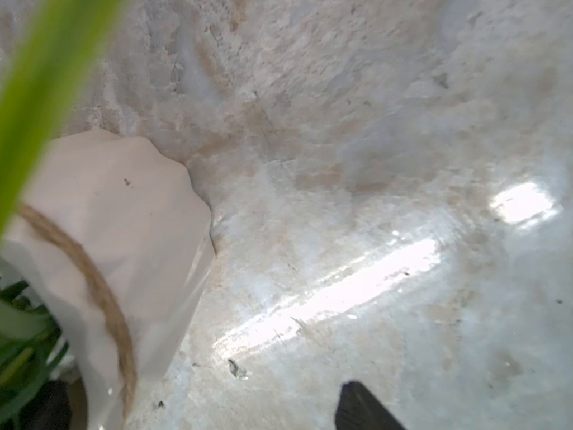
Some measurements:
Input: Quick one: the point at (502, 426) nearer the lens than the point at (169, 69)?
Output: no
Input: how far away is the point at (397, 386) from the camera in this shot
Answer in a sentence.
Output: The camera is 18.1 cm from the point at (397, 386).
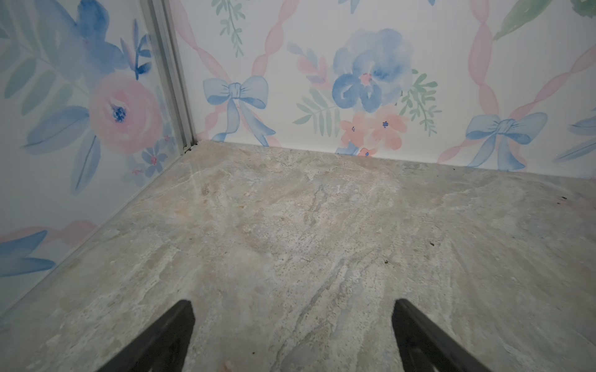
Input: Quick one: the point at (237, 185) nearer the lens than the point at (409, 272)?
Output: no
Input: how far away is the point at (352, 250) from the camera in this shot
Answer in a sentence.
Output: The camera is 25.5 cm from the point at (352, 250).
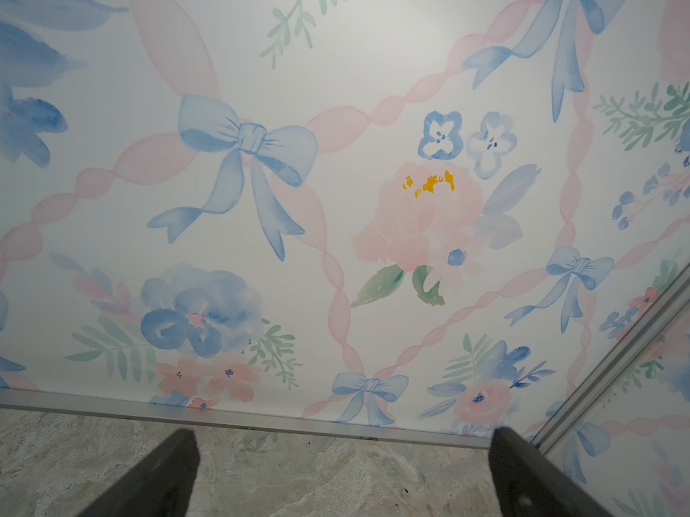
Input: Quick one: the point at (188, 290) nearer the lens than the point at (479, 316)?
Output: yes
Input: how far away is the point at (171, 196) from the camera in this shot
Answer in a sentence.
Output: The camera is 34.2 cm from the point at (171, 196).
